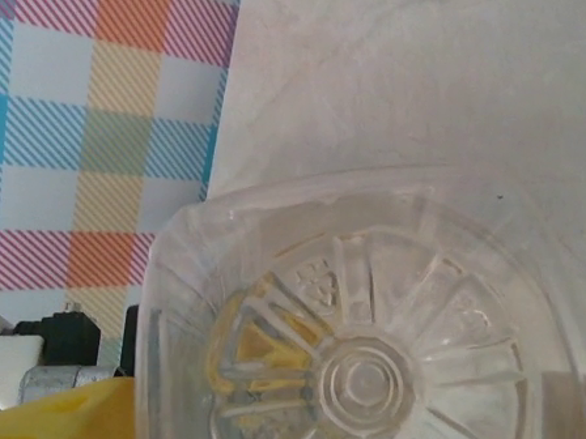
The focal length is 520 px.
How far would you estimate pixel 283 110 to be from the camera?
22.25 inches

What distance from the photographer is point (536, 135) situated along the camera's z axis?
300 millimetres

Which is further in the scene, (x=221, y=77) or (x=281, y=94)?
(x=221, y=77)

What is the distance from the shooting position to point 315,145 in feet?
1.659

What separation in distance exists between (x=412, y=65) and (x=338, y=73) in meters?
0.101

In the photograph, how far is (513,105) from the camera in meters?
0.315

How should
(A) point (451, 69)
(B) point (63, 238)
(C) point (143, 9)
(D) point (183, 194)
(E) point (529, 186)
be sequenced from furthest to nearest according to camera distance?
(D) point (183, 194)
(B) point (63, 238)
(C) point (143, 9)
(A) point (451, 69)
(E) point (529, 186)

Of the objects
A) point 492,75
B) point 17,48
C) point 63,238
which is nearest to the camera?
point 492,75

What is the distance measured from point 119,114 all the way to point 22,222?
0.188 meters

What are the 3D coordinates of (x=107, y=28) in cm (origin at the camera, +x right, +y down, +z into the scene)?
(-23.3, -24.3, 65.8)

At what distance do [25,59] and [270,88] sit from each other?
297mm

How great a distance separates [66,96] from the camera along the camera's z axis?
0.661 m

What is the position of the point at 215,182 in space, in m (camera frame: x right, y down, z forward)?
(-0.106, -0.052, 0.716)

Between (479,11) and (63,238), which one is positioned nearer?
(479,11)

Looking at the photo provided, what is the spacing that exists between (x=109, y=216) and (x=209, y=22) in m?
0.305

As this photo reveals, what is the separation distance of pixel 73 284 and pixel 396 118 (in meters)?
0.547

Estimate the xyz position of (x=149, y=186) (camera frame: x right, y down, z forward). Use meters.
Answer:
(-0.205, -0.048, 0.753)

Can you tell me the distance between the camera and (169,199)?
77.5cm

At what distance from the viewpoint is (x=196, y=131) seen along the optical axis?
761mm

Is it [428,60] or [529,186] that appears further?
[428,60]

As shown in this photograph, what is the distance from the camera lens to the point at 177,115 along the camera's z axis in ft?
2.424

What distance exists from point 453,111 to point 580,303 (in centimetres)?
15.7

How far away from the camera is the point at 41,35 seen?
627 millimetres
